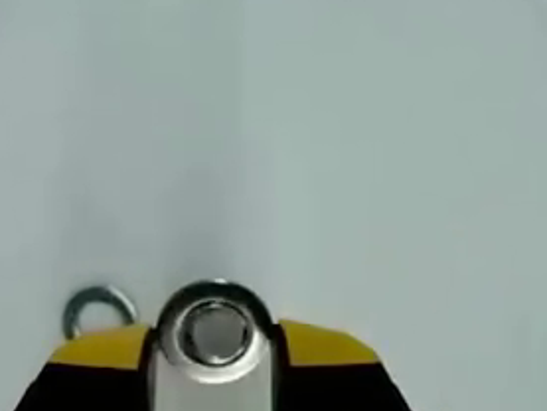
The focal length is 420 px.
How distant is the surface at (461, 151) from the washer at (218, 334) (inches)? 7.2in.
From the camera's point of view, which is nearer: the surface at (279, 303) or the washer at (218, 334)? The washer at (218, 334).
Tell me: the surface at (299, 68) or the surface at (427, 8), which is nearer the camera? The surface at (299, 68).
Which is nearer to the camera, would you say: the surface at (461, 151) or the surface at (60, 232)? The surface at (60, 232).
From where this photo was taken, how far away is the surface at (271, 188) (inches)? 8.2in.
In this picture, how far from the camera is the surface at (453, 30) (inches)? 10.5in.
